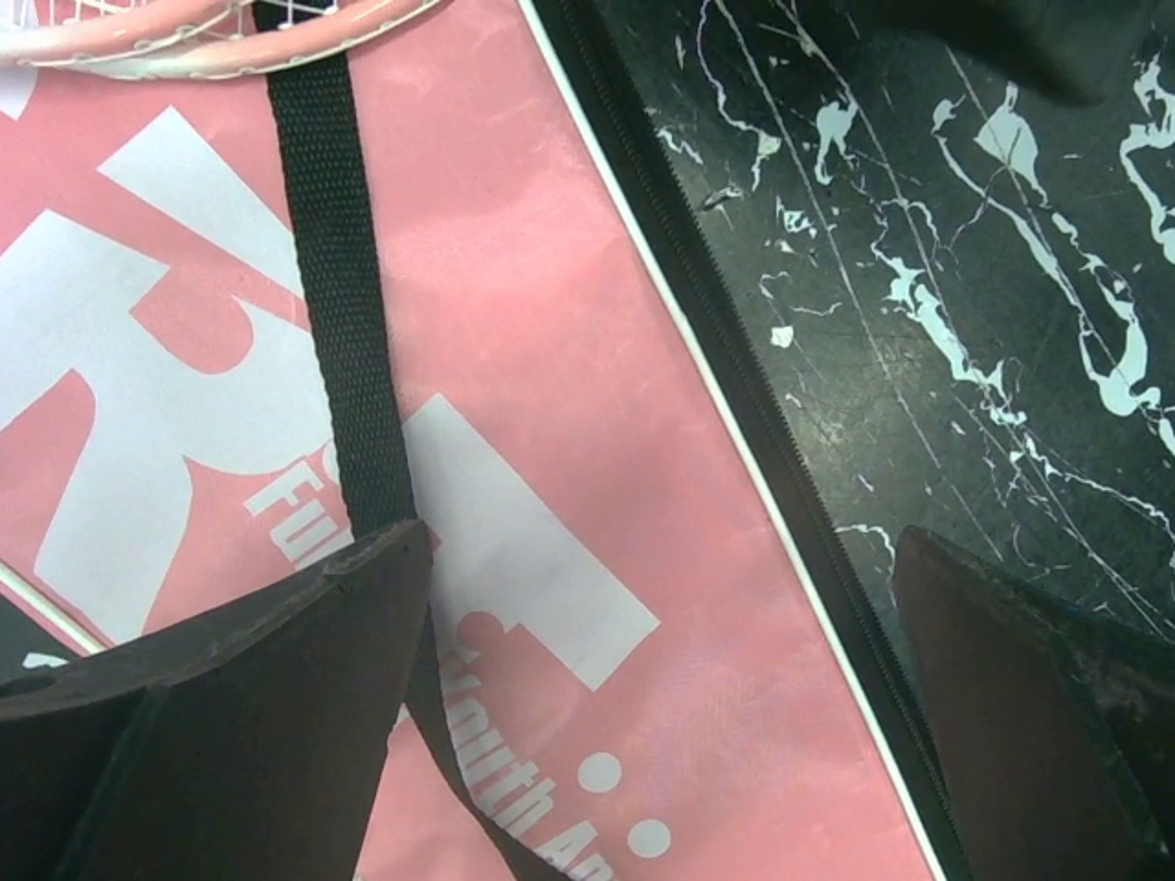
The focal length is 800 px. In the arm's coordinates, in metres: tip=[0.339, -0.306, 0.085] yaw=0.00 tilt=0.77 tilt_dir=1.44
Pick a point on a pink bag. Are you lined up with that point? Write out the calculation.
Pink bag: at (678, 760)
Where the gripper would land if lowered straight down: (637, 494)
Error right in the picture ~ 0.011 m
Error up in the picture ~ -0.073 m
Picture right, in the arm's axes = (cos(yaw), sin(yaw)) = (cos(0.00), sin(0.00)) = (1.000, 0.000)
Picture up, in the arm's axes = (-sin(yaw), cos(yaw)) = (0.000, 1.000)
Move = error right * picture right + error up * picture up = 0.011 * (1.000, 0.000) + (-0.073) * (0.000, 1.000) = (0.011, -0.073) m
New position = tip + move = (0.339, -0.306) + (0.011, -0.073) = (0.350, -0.379) m
Distance to move = sqrt(0.011**2 + (-0.073)**2) = 0.074 m
Lined up (within 0.02 m)? 0.074 >= 0.02, so no
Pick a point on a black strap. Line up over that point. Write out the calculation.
Black strap: at (327, 202)
Where the gripper would land if lowered straight down: (637, 494)
Error right in the picture ~ -0.072 m
Error up in the picture ~ 0.071 m
Picture right, in the arm's axes = (cos(yaw), sin(yaw)) = (cos(0.00), sin(0.00)) = (1.000, 0.000)
Picture up, in the arm's axes = (-sin(yaw), cos(yaw)) = (0.000, 1.000)
Move = error right * picture right + error up * picture up = -0.072 * (1.000, 0.000) + 0.071 * (0.000, 1.000) = (-0.072, 0.071) m
New position = tip + move = (0.339, -0.306) + (-0.072, 0.071) = (0.267, -0.235) m
Distance to move = sqrt((-0.072)**2 + 0.071**2) = 0.101 m
Lined up before moving (within 0.02 m)? 0.101 >= 0.02, so no
